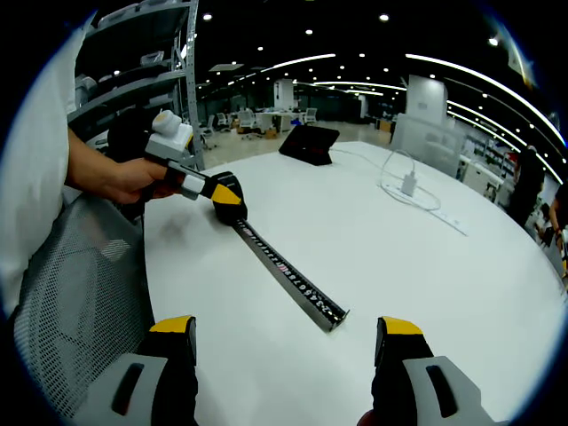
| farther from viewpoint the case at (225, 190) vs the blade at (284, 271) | the case |
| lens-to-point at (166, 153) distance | 222 mm |
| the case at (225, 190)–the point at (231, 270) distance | 129 mm |
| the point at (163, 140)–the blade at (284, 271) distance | 256 mm |
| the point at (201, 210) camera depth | 392 mm |
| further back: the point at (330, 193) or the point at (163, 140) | the point at (330, 193) |
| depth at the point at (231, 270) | 249 mm |
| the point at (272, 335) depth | 173 mm |
